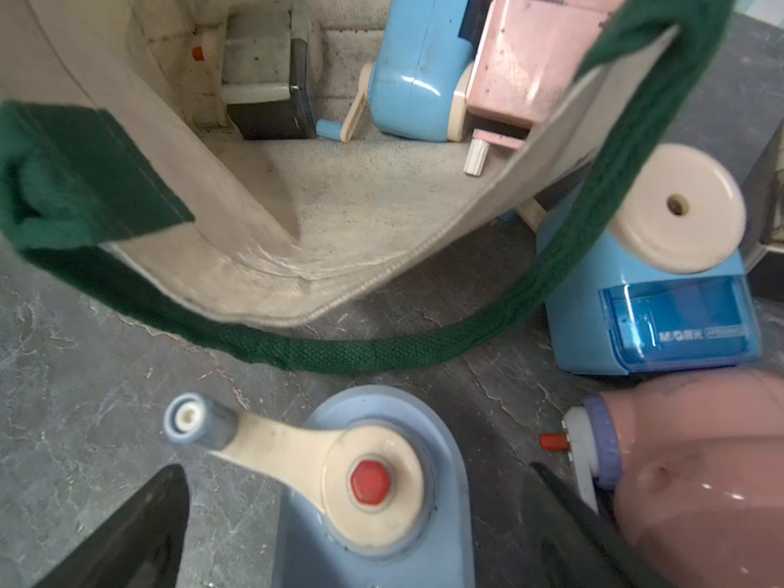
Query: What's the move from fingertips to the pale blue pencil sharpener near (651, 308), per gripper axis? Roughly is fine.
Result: right by 0.11 m, up by 0.01 m and forward by 0.07 m
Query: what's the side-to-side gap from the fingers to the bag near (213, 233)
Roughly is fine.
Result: left by 0.05 m
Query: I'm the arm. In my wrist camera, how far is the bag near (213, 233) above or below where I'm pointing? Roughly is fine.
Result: up by 0.04 m
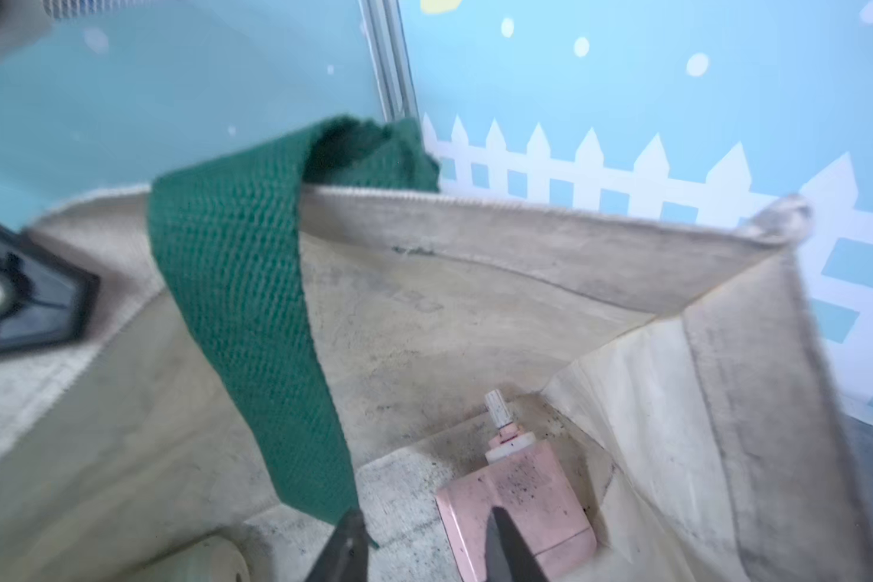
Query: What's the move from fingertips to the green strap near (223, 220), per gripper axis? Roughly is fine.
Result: left by 0.04 m, up by 0.07 m and forward by 0.02 m
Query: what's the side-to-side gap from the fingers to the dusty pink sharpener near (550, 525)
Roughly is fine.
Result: right by 0.06 m
